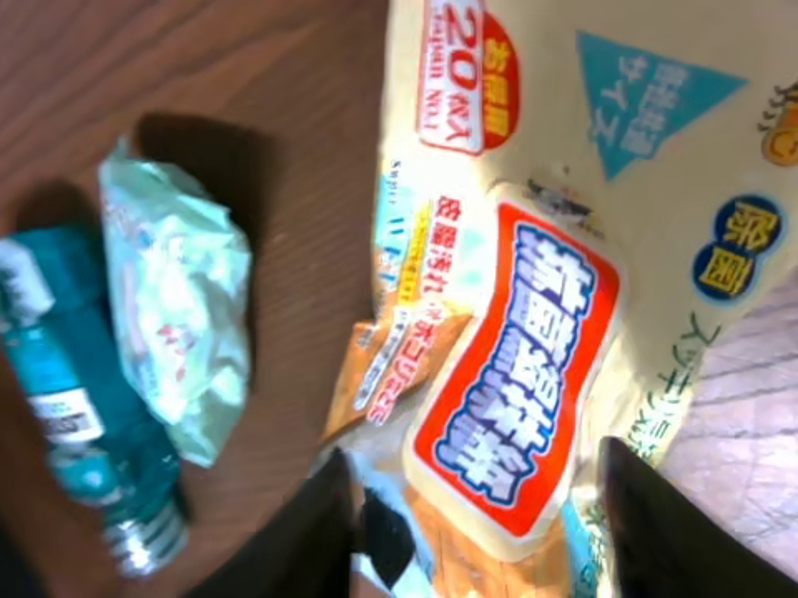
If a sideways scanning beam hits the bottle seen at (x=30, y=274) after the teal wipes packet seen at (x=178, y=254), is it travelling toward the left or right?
Left
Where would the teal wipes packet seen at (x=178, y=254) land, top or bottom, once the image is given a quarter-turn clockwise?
Top
